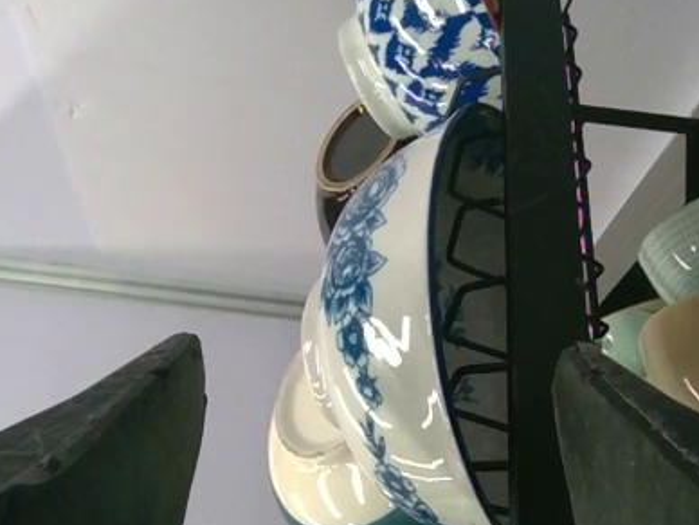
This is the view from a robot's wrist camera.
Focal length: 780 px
1. Depth estimate for the spot at (x=354, y=359), please. Use a full sentence.
The spot at (x=354, y=359) is at a depth of 17.0 centimeters.
2. Report the depth value at the spot at (x=683, y=441). Use a full sentence.
The spot at (x=683, y=441) sits 9.0 centimeters from the camera.
3. In this image, which is closer: the spot at (x=442, y=298) or the spot at (x=127, y=430)? Use a full sentence.
In the depth comparison of the spot at (x=442, y=298) and the spot at (x=127, y=430), the closer one is the spot at (x=127, y=430).
4. What depth does the camera see the spot at (x=227, y=439) at? Use a full sentence.
The spot at (x=227, y=439) appears at a camera distance of 102.1 centimeters.
